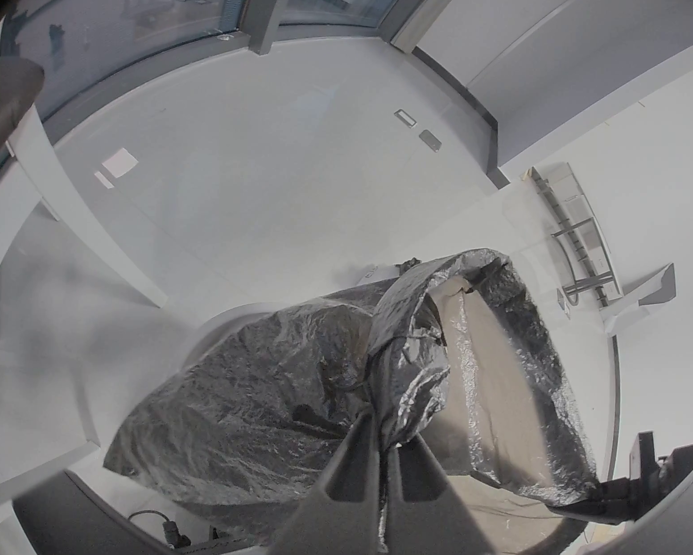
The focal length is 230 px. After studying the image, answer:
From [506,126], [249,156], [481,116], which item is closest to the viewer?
[249,156]

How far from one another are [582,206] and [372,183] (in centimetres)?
242.0

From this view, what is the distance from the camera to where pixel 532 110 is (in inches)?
47.46

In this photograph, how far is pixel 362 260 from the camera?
0.615 metres

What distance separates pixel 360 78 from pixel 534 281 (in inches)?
58.80

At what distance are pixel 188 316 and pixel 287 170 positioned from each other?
44.5cm

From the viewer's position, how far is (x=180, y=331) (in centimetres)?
39.1

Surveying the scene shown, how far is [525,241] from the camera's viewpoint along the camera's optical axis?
120.3cm

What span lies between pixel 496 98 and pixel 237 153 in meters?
2.435

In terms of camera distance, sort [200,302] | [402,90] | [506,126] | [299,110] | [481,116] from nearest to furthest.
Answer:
[200,302] → [299,110] → [402,90] → [506,126] → [481,116]

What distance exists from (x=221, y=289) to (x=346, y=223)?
357 mm

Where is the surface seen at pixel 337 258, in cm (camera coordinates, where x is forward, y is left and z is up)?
(58.7, 2.2, 4.8)

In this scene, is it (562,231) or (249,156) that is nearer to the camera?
(249,156)

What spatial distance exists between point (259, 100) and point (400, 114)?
27.49 inches

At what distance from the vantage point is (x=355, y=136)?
0.788m

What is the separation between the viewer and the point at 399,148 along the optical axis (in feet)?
2.901

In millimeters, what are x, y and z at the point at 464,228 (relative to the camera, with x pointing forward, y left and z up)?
(896, -498, 215)

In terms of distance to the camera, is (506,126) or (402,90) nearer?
(402,90)

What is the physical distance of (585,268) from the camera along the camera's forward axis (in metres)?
1.957

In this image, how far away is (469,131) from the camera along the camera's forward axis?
4.649ft

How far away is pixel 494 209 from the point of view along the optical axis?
3.650 feet

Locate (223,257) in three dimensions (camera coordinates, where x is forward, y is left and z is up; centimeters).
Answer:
(47.2, 26.5, 4.4)
